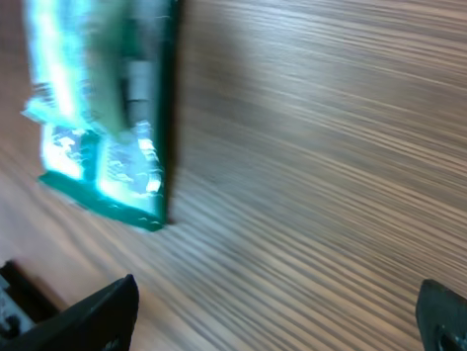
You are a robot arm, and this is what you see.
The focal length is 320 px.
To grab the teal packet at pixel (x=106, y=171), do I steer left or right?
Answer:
Going by the photo, left.
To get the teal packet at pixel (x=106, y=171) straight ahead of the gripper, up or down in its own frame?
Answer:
For pointing at the teal packet at pixel (x=106, y=171), the required vertical shift in gripper coordinates is down.
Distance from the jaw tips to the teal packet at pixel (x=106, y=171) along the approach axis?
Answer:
The teal packet at pixel (x=106, y=171) is 152 millimetres ahead.
